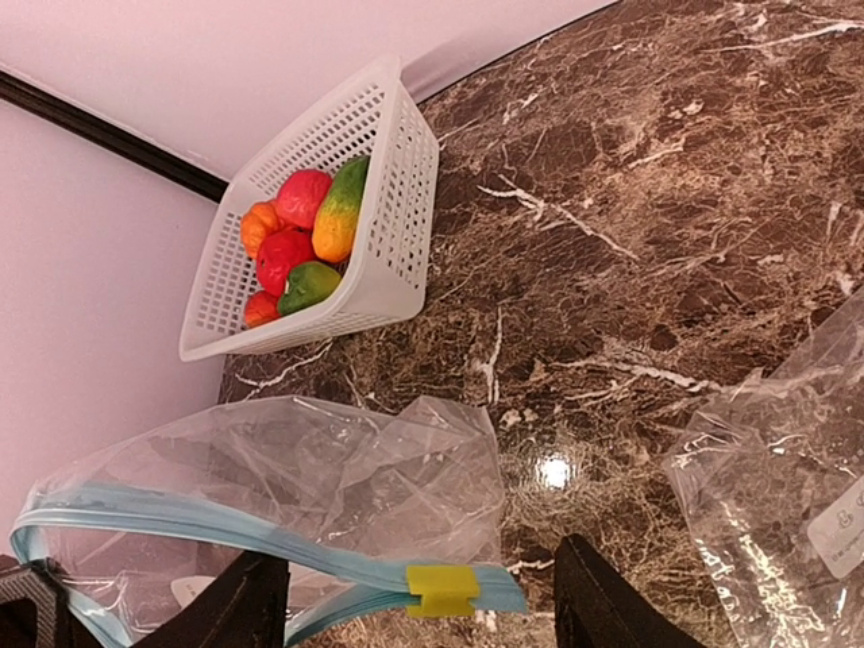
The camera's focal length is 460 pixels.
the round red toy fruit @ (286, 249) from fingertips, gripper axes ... left by 14.2 cm; down by 4.4 cm; forward by 39.8 cm
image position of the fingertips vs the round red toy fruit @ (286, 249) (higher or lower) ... lower
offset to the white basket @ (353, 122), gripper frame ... left by 7.1 cm; up by 8.5 cm; forward by 43.3 cm
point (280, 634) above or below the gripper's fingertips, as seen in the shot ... below
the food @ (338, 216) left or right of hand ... left
